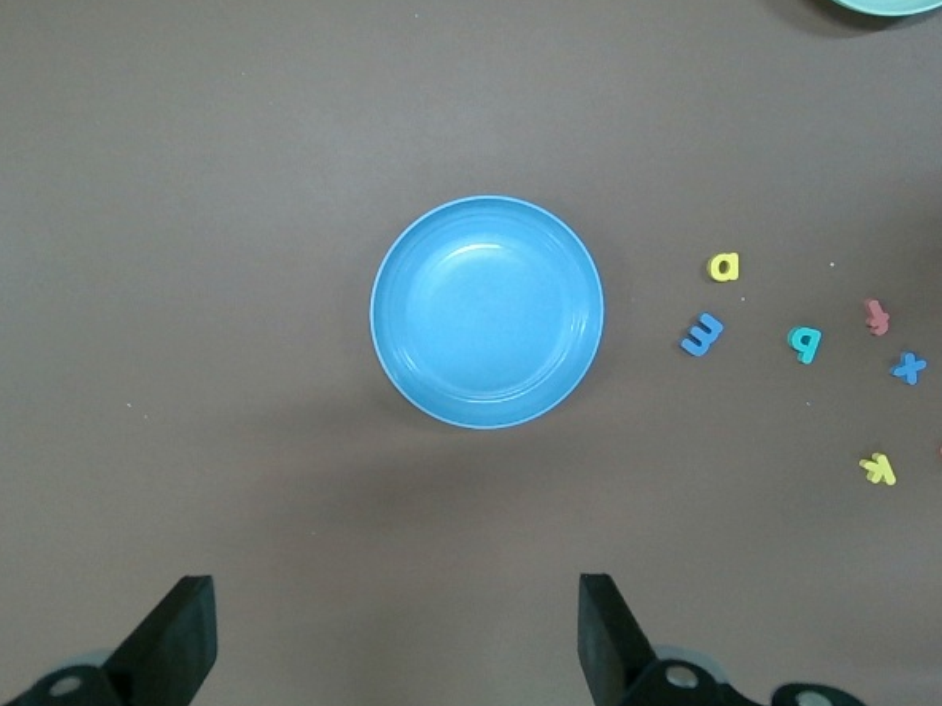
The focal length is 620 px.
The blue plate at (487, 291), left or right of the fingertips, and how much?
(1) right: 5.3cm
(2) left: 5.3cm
1
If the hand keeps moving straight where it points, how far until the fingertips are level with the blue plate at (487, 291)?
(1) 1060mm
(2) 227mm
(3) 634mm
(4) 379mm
4
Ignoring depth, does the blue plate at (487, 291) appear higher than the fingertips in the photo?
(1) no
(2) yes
2
